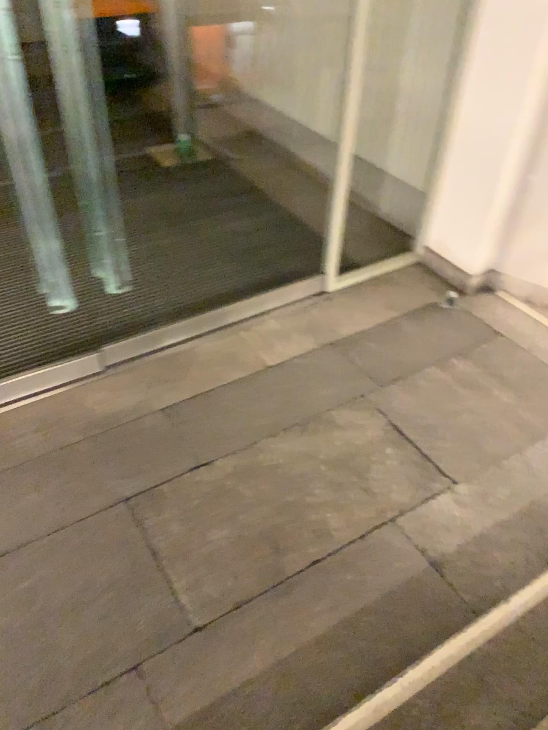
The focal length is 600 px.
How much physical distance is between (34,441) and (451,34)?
2.77 m

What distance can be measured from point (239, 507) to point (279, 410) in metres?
0.52

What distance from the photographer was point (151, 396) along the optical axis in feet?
8.49

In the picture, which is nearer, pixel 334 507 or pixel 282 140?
pixel 334 507

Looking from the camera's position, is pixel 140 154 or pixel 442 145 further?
pixel 140 154

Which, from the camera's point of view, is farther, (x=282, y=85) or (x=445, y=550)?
(x=282, y=85)

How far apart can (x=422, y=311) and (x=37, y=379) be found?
75.2 inches

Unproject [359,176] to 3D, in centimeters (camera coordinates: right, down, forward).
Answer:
(56, -116, 385)

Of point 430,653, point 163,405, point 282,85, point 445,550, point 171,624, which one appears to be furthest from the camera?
point 282,85

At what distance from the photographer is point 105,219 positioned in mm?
2330

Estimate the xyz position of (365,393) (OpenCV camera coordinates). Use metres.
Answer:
(0.41, 0.16, 2.65)

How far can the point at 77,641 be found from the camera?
1.78 m

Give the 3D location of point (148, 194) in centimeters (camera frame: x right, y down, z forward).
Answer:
(-84, -111, 407)

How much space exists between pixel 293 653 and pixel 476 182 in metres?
2.35

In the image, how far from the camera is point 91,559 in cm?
199

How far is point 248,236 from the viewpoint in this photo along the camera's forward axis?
368cm

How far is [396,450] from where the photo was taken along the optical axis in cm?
240

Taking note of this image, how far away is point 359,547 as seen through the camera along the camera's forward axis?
205 centimetres

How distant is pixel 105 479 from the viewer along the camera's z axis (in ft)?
7.37

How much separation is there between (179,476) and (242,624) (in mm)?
625

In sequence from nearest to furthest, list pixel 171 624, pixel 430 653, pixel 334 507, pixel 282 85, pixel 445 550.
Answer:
1. pixel 430 653
2. pixel 171 624
3. pixel 445 550
4. pixel 334 507
5. pixel 282 85

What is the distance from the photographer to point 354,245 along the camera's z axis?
3.62 m

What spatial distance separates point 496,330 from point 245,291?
131 cm
